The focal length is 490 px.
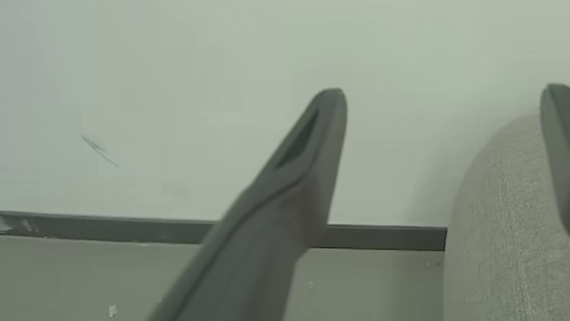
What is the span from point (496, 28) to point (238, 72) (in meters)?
0.285

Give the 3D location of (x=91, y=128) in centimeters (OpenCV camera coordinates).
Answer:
(-22.9, -4.4, 68.1)

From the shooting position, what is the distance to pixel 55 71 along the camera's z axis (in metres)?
0.633

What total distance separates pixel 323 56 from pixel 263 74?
7.4 centimetres

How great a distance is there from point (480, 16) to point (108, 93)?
0.437m

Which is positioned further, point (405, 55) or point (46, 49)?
point (46, 49)

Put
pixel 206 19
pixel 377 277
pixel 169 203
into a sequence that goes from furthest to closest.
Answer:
1. pixel 169 203
2. pixel 377 277
3. pixel 206 19

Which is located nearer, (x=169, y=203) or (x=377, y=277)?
(x=377, y=277)

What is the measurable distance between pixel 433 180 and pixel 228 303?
0.566 meters

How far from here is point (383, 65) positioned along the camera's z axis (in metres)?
0.512

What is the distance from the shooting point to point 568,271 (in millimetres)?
258

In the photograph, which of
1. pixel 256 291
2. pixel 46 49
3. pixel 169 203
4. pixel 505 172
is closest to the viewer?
pixel 256 291

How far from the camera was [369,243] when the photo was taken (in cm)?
70.3

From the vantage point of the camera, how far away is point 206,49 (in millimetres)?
559

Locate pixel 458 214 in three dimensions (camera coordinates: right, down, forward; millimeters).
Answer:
(143, 47, 400)

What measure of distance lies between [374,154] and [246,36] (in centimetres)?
20.3

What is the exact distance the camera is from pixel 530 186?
12.45 inches

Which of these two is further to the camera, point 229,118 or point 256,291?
point 229,118

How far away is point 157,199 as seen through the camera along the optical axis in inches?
29.19

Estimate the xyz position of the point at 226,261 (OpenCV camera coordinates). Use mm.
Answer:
(-7, 14, 75)

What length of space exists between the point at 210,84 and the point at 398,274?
1.135 feet

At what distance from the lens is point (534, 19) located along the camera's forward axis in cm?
43.0

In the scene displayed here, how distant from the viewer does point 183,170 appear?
2.273 ft
